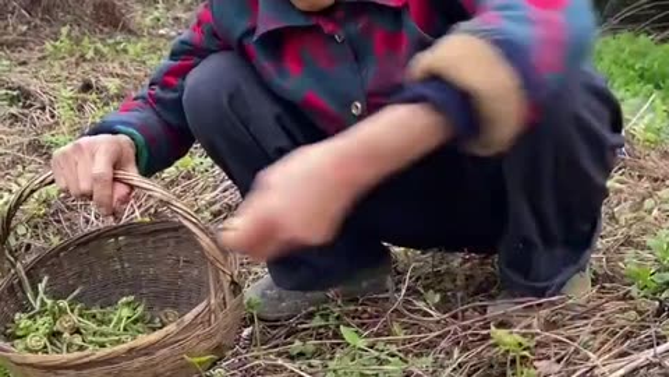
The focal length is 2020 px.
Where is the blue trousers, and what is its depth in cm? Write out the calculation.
Pixel: (435, 186)
Edge pixels: (201, 144), (598, 207)
Span in the image = √((598 − 201)² + (207 − 144)²) = 402 px
True span ≈ 55.0 cm
Distance = focal length × true span / span in the image = 2020 × 55.0 / 402 = 276.4 cm
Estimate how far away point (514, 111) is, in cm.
198.0
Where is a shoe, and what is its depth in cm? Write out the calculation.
Pixel: (307, 300)
Edge pixels: (244, 300), (390, 279)
Span in the image = √((390 − 244)² + (300 − 279)²) = 148 px
True span ≈ 21.1 cm
Distance = focal length × true span / span in the image = 2020 × 21.1 / 148 = 288.0 cm
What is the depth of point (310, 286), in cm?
287.4
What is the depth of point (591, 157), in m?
2.623
